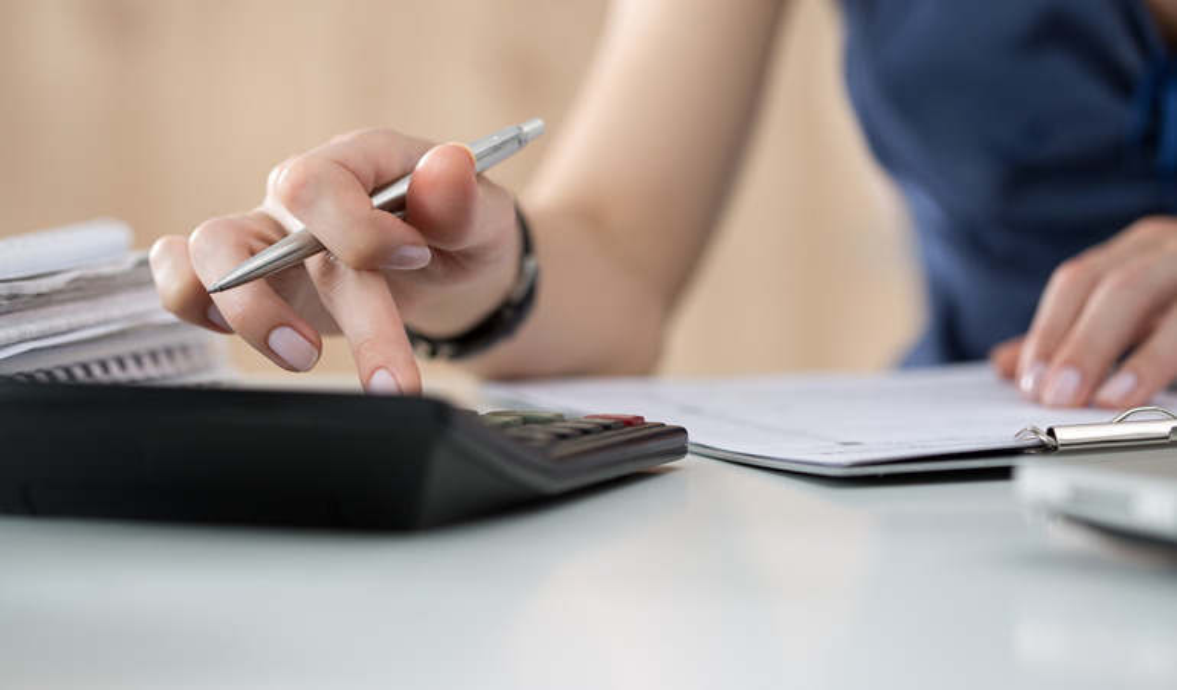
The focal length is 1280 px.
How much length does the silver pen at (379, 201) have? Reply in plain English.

Somewhere around 0.130 metres.

